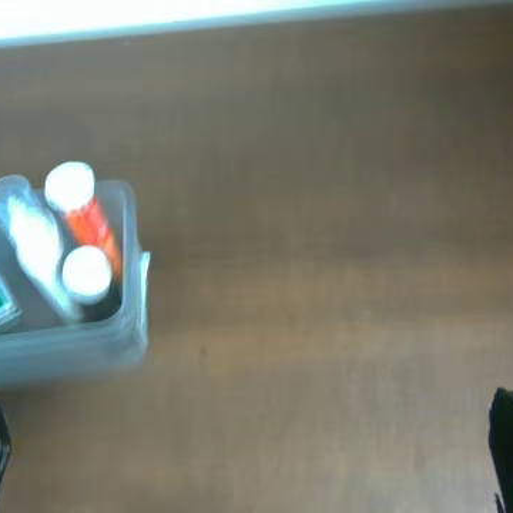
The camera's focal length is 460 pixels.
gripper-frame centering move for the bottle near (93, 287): 10 centimetres left, then 8 centimetres down.
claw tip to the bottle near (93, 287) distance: 25 centimetres.
